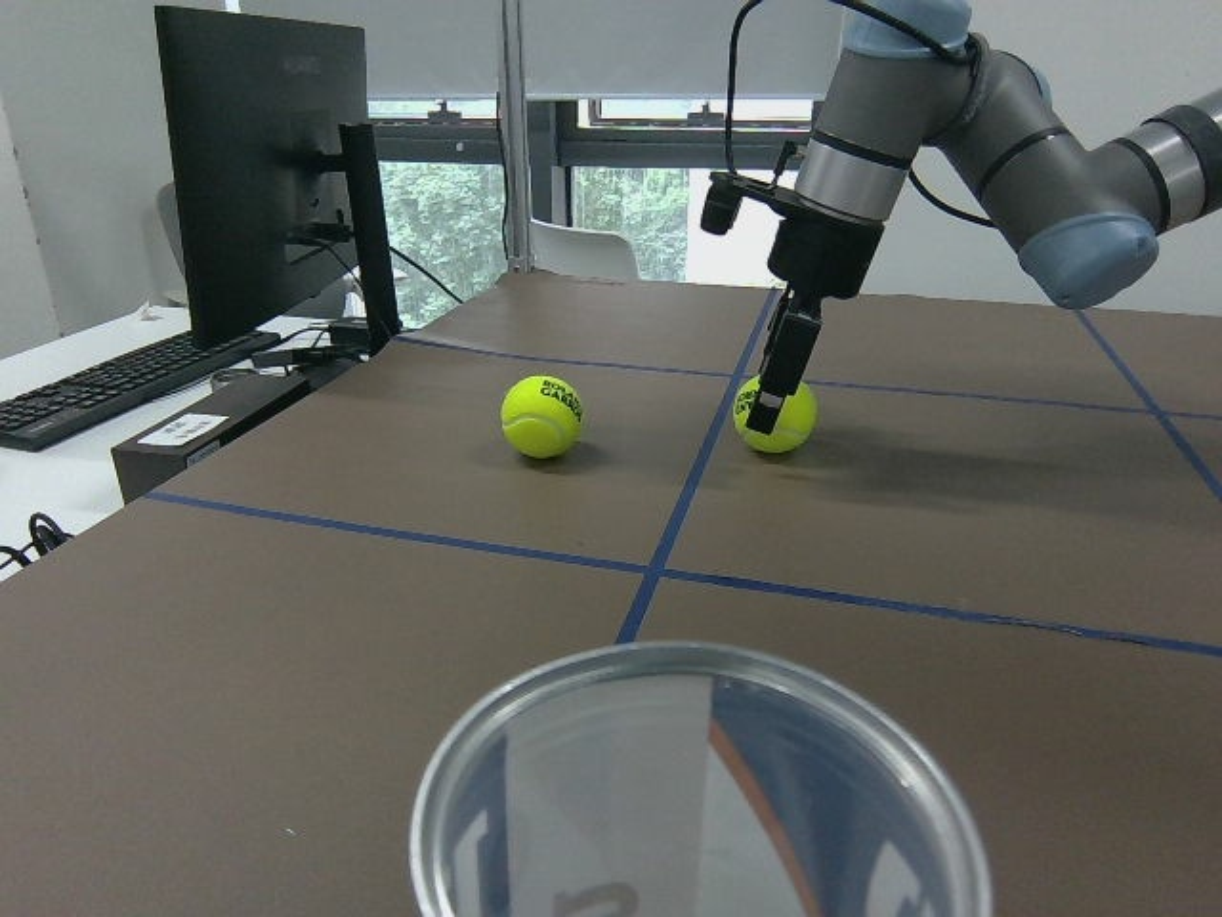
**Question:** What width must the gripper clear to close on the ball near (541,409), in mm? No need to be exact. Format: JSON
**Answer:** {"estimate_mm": 65}

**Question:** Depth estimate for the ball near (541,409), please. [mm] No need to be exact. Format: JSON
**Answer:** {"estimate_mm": 709}

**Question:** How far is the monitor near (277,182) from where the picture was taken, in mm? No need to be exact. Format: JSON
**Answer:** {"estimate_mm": 988}

